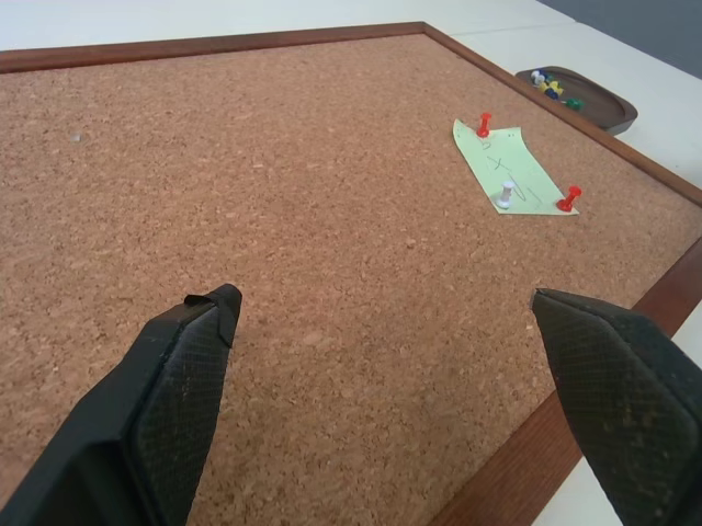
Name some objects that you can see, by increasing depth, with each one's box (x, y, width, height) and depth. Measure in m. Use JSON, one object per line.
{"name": "cork board", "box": [0, 35, 702, 490], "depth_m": 0.147}
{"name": "white push pin", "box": [496, 181, 20, 28], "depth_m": 0.216}
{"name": "red push pin", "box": [556, 185, 26, 28], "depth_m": 0.226}
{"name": "green paper note", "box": [453, 119, 125, 97], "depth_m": 0.251}
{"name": "brown tray", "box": [516, 66, 121, 69], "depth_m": 0.347}

